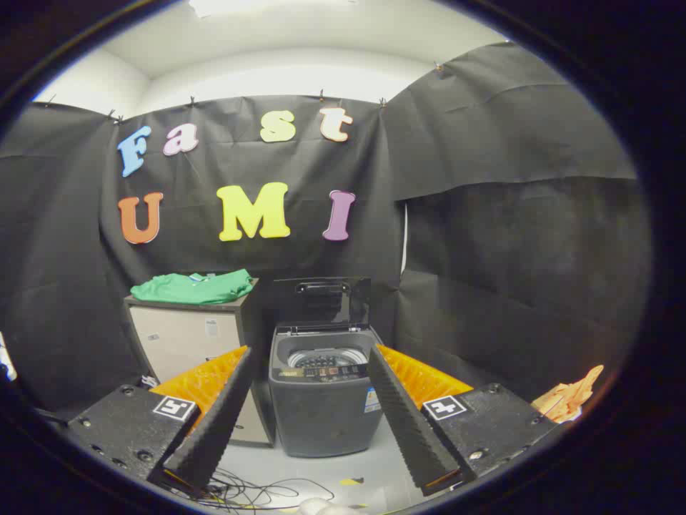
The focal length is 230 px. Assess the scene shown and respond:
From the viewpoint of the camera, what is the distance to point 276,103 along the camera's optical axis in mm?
990

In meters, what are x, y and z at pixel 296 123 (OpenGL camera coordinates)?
(-0.231, 0.857, -1.051)

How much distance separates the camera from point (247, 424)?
1.880 ft

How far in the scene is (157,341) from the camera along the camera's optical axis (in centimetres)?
47.9

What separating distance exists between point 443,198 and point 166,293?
44.07 inches

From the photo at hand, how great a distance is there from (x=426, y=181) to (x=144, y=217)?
4.707ft

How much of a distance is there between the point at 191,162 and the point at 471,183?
130.2cm

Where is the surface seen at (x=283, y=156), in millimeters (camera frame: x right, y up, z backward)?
(-295, 608, -1063)

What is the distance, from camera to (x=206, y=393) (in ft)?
0.252

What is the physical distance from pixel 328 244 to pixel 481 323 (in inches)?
34.45

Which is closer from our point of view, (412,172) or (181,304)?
(181,304)

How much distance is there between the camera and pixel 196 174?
930mm

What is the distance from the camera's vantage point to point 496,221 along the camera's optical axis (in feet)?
2.288

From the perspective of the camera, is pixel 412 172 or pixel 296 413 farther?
pixel 412 172

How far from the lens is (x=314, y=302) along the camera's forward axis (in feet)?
2.740

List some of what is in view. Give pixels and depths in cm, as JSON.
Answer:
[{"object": "small beige cabinet", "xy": [186, 340], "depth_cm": 50.1}, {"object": "folded green garment", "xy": [194, 287], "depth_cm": 57.3}, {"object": "dark grey top-loading washing machine", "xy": [322, 408], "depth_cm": 50.7}]

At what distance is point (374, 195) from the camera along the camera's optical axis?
1201 millimetres

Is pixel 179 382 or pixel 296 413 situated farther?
pixel 296 413
